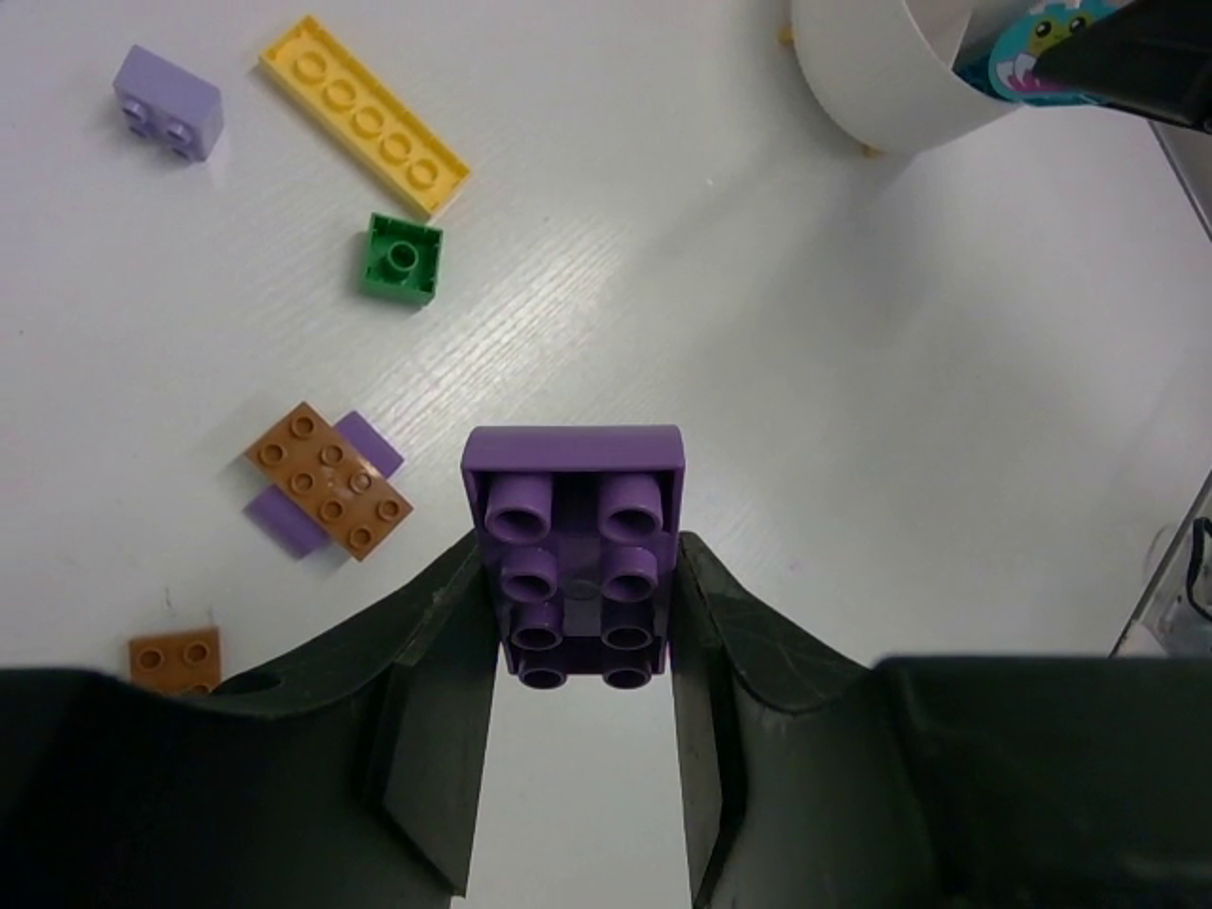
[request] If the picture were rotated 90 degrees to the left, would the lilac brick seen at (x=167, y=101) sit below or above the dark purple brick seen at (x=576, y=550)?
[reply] below
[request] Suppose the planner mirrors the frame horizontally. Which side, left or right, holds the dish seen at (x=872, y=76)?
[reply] left
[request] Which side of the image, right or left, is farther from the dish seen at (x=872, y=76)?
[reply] left
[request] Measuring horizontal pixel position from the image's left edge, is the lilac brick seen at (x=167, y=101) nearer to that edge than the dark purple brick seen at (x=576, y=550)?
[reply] yes
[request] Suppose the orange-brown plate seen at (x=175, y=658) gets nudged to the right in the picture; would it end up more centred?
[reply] yes
